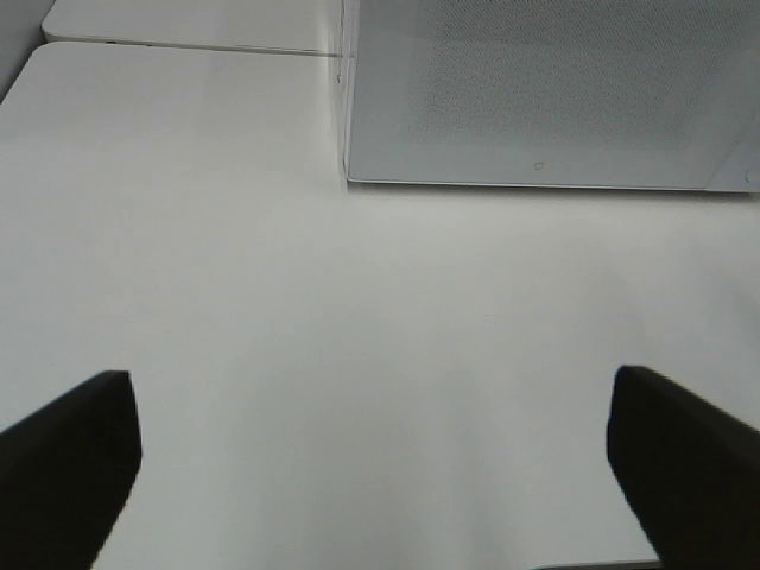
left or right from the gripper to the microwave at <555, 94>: right
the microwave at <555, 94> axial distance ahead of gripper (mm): 370
